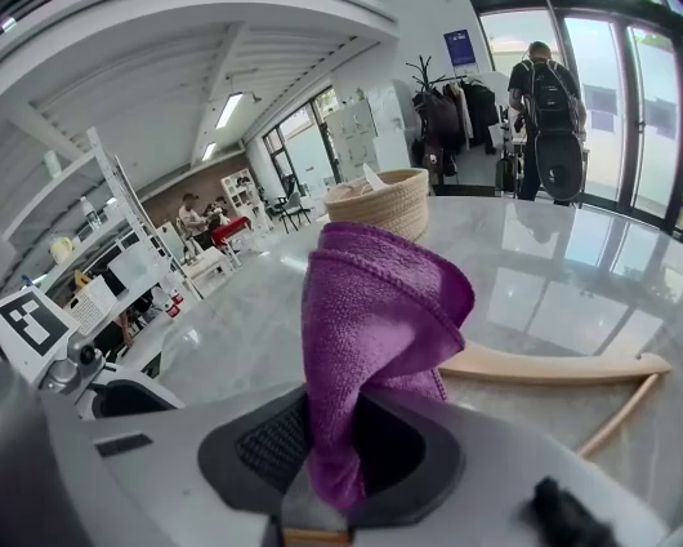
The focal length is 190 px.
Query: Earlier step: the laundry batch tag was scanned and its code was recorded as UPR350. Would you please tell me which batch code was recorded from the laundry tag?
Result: UPR350
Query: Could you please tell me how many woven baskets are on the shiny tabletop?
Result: One basket
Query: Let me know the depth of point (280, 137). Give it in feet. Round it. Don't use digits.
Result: Fifteen feet.
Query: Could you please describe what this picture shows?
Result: A gripper holds a purple cloth over a shiny grey tabletop in a bright room, with people, shelves and a coat rack in the background.
